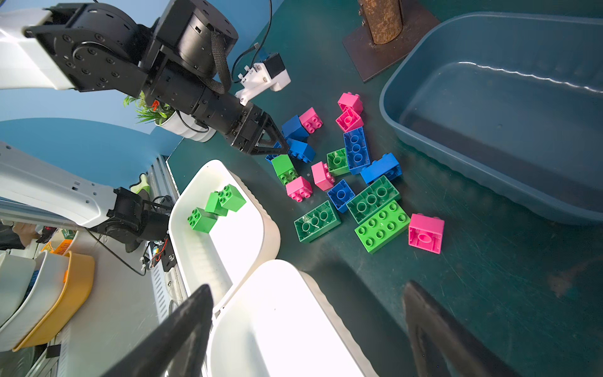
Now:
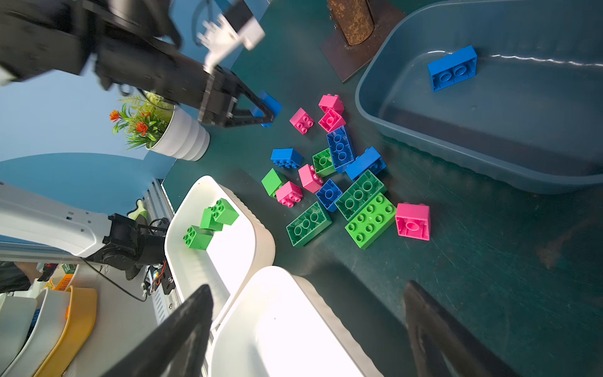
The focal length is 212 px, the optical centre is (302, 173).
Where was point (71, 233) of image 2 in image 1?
[76, 203]
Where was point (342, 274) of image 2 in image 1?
[347, 275]
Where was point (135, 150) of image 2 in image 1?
[143, 124]
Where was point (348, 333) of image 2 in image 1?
[349, 334]
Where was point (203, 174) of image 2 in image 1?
[212, 157]
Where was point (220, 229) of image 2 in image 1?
[225, 214]
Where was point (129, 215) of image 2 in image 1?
[132, 188]
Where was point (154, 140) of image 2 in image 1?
[164, 117]
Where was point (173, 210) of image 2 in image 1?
[178, 189]
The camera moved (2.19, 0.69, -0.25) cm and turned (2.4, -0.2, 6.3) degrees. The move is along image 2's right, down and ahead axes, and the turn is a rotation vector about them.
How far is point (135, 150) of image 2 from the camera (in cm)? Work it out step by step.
Match in image 1: (143, 124)
Lens distortion: small
With the camera's turn undone = (143, 124) rotated by (-2.4, 0.2, -6.3) degrees = (141, 151)
Parallax in x = 141 − 135 = 6 px, too small to triangulate
Estimated depth ≈ 65.8 cm
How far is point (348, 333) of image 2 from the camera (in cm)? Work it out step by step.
Match in image 1: (349, 334)
Lens distortion: small, but non-square pixels can throw off triangulation
Estimated depth ≈ 23.9 cm
